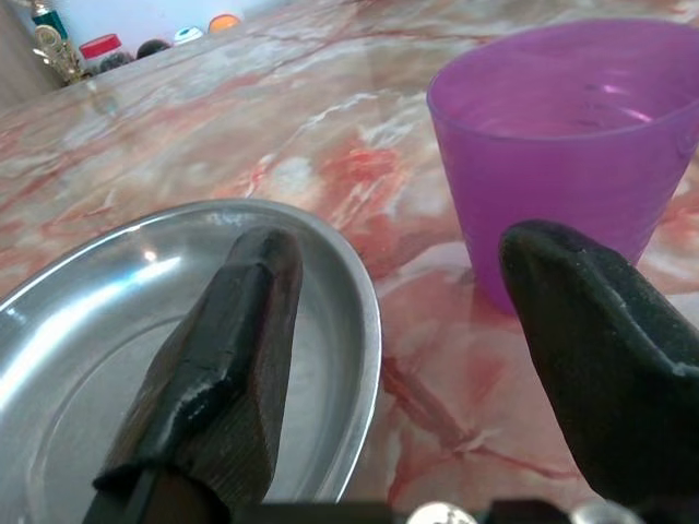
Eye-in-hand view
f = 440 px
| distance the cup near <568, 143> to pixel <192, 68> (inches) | 26 |
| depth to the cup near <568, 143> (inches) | 4 |
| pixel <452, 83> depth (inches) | 5 |
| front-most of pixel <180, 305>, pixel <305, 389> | pixel <305, 389> |
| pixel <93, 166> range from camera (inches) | 17 |
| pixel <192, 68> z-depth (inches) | 25 |
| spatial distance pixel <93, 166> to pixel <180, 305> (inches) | 12 |
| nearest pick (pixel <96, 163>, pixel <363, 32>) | pixel <96, 163> |
